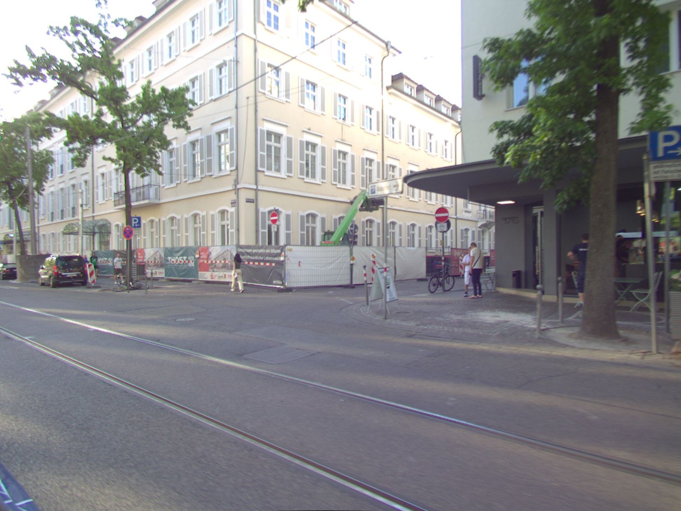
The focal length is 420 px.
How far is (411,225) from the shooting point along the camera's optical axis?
1319 inches

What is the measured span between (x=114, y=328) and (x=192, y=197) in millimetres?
15642

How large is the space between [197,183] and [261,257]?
7.60 meters

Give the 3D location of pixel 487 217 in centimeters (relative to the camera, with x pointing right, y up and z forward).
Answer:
(1534, 387, 4513)

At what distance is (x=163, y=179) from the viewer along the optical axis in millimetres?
25965

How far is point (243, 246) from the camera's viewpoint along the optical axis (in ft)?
68.5

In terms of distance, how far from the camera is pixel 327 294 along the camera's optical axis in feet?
56.1

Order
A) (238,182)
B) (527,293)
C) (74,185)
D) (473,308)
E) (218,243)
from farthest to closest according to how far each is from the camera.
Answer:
1. (74,185)
2. (218,243)
3. (238,182)
4. (527,293)
5. (473,308)

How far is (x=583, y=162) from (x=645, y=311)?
446 cm

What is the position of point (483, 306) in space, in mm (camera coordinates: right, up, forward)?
(3888, -1349, 11702)

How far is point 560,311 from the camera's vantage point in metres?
10.4

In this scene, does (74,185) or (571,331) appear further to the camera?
(74,185)

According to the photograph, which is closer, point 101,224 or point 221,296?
point 221,296

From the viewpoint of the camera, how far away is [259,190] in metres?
21.7

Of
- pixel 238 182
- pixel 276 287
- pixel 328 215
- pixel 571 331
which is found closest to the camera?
pixel 571 331

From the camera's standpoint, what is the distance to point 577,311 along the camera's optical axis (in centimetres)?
1013

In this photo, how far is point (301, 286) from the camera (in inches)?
729

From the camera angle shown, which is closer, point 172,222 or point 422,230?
point 172,222

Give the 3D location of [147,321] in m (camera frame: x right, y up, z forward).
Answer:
(-4.61, -1.53, 9.98)

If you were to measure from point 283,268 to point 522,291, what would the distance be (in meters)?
9.37

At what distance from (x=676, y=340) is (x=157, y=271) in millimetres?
24533

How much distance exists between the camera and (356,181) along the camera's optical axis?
27967 mm

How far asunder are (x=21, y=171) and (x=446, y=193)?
31262 millimetres
